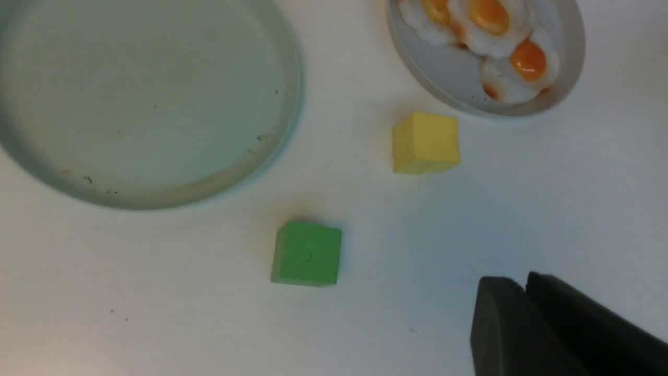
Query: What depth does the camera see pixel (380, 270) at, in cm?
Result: roughly 32.2 cm
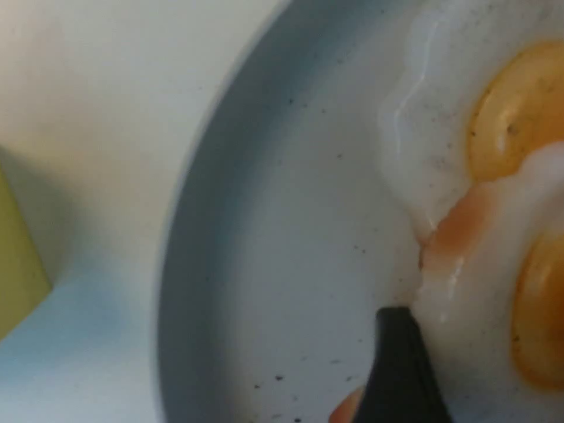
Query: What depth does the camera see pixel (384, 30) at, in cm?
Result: roughly 10.5 cm
